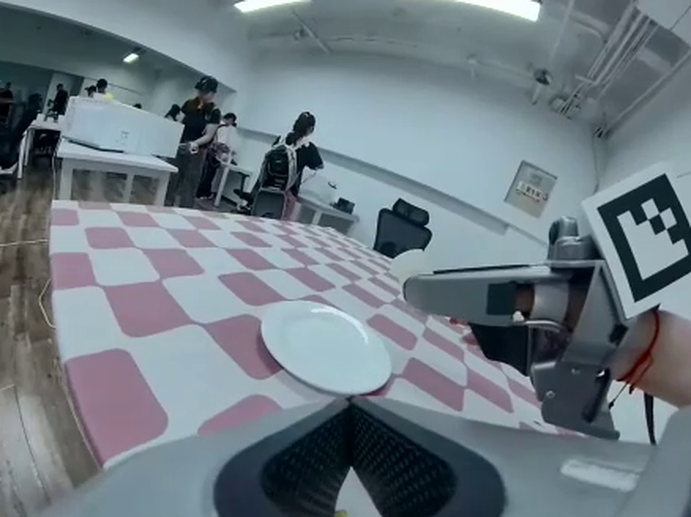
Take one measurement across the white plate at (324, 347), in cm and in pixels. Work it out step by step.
True size ≈ 15.1 cm
Edge pixels: (262, 316), (389, 380)
Apparent size = √((389 − 262)² + (380 − 316)²) = 142 px
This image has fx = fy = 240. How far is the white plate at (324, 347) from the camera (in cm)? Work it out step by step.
Depth = focal length × true size ÷ apparent size = 240 × 15.1 ÷ 142 = 25.5 cm
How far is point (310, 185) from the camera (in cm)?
271.2
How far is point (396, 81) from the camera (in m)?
2.58
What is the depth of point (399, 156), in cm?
276.7
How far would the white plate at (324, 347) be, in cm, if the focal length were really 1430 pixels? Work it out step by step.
Depth = focal length × true size ÷ apparent size = 1430 × 15.1 ÷ 142 = 152.1 cm
